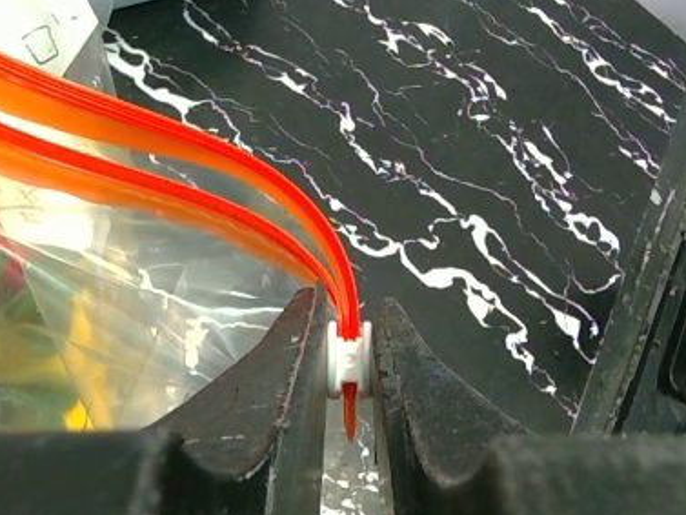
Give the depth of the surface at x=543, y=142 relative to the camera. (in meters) 0.477 m
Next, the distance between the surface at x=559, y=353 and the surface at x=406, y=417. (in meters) 0.343 m
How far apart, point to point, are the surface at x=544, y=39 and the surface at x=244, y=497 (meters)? 0.537 m
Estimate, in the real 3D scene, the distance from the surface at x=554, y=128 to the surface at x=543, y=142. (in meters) 0.021 m
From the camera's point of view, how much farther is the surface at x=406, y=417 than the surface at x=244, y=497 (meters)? 0.035 m
